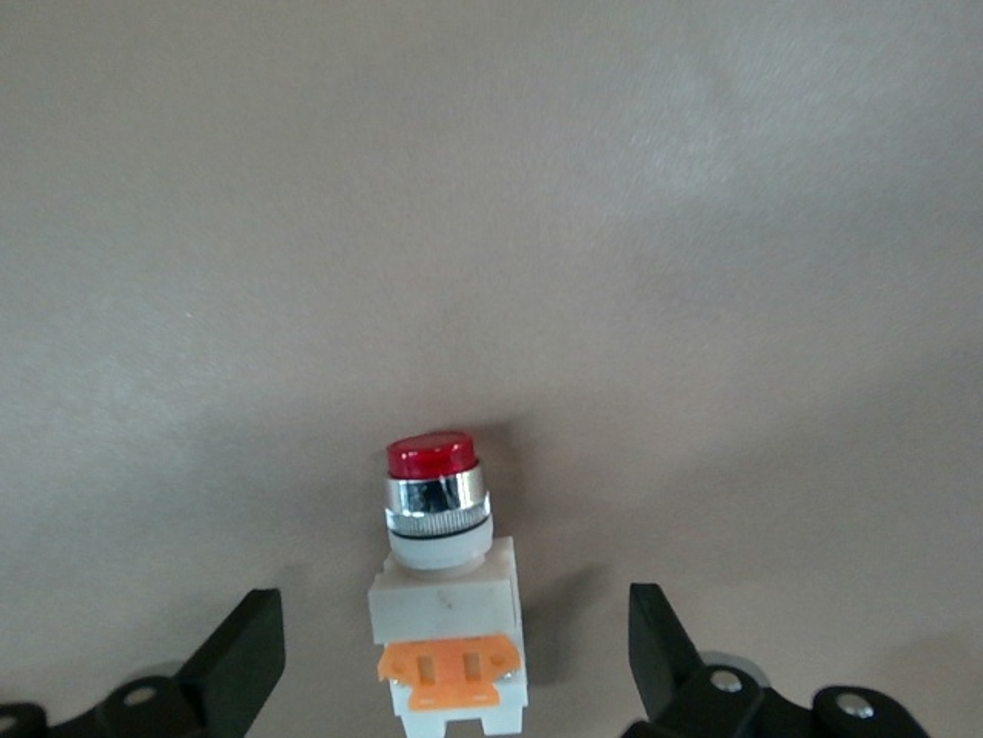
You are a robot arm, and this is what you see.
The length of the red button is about twenty-three millimetres.
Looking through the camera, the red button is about one hundred fifty-three millimetres away.
